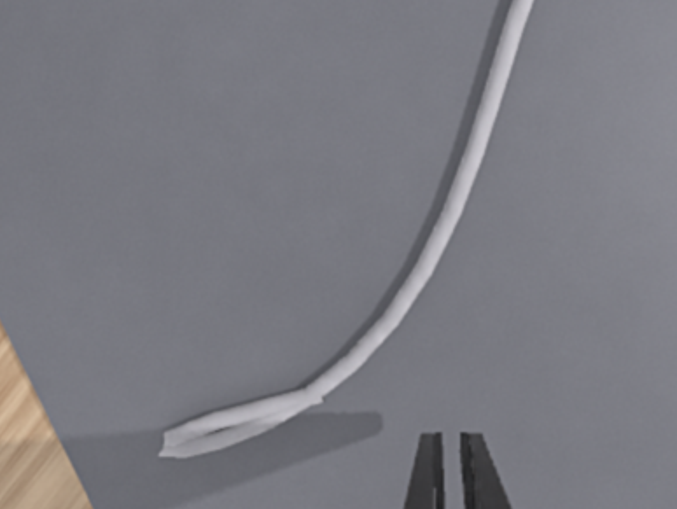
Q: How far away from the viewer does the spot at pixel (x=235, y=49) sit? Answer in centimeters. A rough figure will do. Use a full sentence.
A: The camera is separated from the spot at pixel (x=235, y=49) by 17 cm.
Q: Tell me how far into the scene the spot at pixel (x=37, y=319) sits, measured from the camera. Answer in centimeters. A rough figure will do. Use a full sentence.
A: From the lens, the spot at pixel (x=37, y=319) is about 19 cm away.
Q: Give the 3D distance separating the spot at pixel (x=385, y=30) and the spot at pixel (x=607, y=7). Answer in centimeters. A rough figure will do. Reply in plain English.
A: Straight-line distance, the spot at pixel (x=385, y=30) to the spot at pixel (x=607, y=7): 5 cm.
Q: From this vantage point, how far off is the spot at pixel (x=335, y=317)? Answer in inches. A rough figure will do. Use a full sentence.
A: The spot at pixel (x=335, y=317) appears at a camera distance of 7 in.
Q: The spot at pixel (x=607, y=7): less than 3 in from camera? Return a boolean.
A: false
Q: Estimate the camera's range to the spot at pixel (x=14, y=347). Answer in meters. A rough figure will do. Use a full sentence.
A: The distance between the lens and the spot at pixel (x=14, y=347) is 0.19 m.
